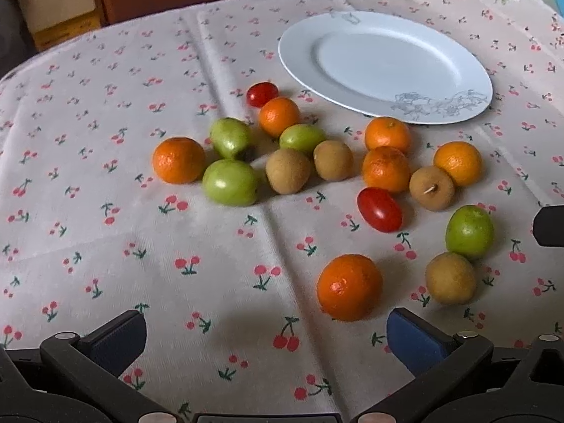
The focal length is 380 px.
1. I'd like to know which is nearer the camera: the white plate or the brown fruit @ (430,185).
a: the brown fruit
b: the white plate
a
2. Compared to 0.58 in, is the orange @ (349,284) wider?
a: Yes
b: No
a
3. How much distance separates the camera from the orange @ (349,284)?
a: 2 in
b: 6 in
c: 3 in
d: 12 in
b
